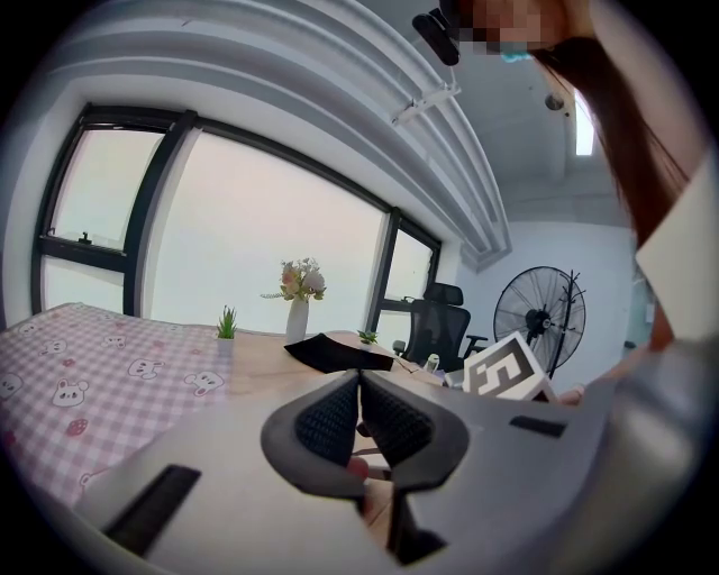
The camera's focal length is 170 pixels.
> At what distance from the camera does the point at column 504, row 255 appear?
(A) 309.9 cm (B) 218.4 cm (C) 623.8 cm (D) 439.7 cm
B
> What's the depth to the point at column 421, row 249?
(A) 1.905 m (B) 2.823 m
A
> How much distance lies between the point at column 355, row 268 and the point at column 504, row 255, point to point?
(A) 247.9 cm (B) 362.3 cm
A
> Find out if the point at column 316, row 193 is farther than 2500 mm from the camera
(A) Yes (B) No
B
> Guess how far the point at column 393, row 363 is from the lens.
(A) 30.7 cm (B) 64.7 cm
B
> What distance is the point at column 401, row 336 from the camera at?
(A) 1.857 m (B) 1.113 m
A
